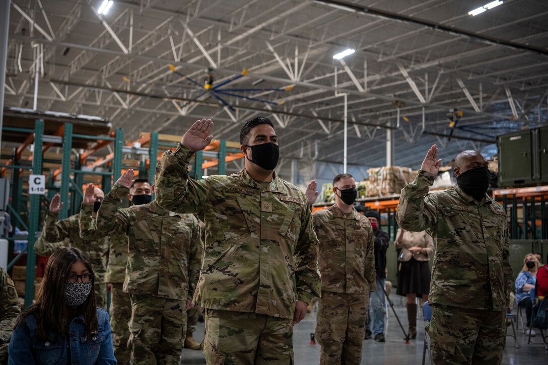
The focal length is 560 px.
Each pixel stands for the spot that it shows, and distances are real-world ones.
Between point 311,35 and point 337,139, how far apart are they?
14.9 m

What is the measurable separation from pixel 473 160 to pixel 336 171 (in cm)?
3265

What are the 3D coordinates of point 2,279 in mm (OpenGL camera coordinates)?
(-1574, -560, -3264)

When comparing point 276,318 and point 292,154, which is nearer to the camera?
point 276,318

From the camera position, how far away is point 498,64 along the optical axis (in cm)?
1998

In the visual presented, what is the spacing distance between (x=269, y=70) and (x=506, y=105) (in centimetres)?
1111

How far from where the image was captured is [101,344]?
2.72 m

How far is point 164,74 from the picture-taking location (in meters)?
21.3

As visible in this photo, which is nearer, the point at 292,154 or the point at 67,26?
the point at 67,26

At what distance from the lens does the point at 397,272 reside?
14.2 metres

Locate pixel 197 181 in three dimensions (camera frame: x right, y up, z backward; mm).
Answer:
(-419, 3, -3070)

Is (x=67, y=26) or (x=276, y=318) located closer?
(x=276, y=318)

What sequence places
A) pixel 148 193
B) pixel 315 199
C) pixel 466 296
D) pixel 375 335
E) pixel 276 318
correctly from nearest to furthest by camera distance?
pixel 276 318 < pixel 466 296 < pixel 315 199 < pixel 148 193 < pixel 375 335

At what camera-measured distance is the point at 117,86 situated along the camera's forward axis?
2391cm

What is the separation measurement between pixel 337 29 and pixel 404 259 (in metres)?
10.7

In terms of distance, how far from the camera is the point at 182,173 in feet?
9.31

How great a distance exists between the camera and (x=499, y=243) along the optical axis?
3.91 meters

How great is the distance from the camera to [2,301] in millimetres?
3268

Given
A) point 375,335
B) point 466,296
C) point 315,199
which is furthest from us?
point 375,335

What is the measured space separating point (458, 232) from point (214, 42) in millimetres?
16000

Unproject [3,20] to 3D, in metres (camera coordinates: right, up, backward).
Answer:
(-2.32, 1.39, -4.82)

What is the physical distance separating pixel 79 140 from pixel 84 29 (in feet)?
32.5

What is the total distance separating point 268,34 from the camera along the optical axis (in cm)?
1802
